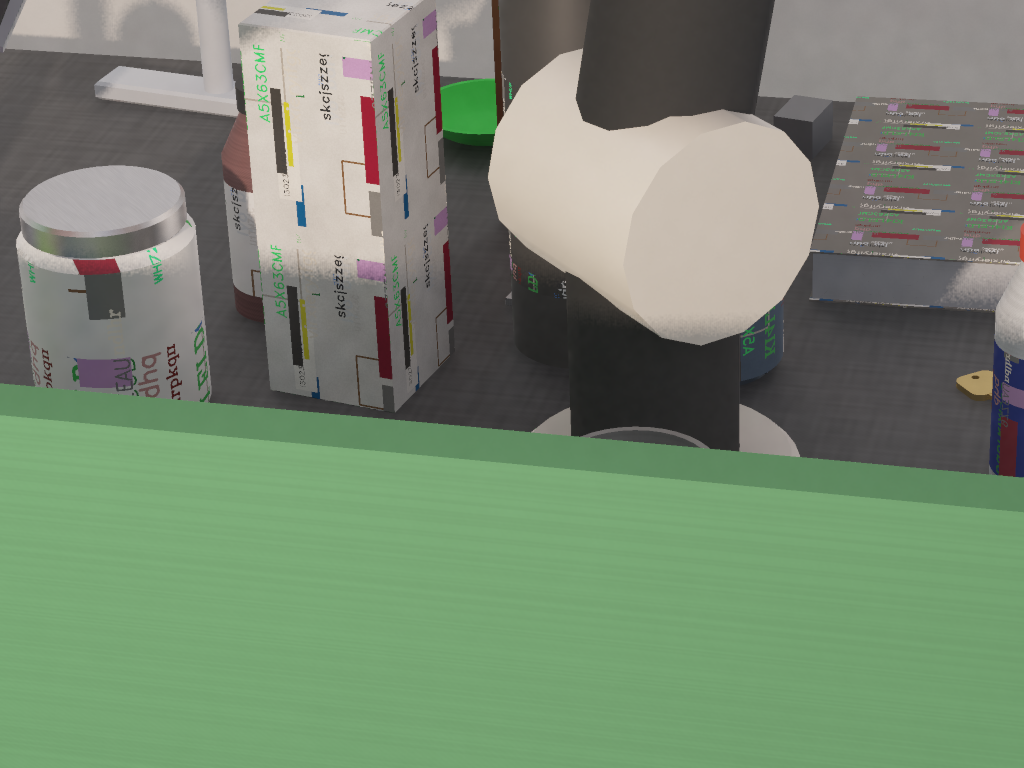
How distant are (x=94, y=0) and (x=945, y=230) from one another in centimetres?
73.3

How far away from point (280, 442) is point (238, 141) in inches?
24.99

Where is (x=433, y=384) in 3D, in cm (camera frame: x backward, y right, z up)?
(-150.9, -4.0, 0.0)

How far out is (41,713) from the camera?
100.2cm

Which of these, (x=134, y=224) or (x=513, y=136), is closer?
(x=513, y=136)

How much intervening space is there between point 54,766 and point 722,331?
1.303ft

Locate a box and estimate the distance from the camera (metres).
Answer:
(349, 196), 1.434 metres

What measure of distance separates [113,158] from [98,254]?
1.211ft

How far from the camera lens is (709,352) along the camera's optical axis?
1.307 metres

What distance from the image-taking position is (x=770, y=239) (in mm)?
1277

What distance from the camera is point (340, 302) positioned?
146.6cm

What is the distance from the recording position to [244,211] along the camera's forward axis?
154.9cm

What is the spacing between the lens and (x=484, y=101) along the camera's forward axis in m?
1.810

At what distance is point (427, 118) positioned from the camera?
4.792 ft

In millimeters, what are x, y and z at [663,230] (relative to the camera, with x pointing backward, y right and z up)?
(-1244, 63, 64)

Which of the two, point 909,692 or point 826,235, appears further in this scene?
point 826,235

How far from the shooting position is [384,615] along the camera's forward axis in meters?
0.946

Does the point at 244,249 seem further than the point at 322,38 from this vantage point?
Yes
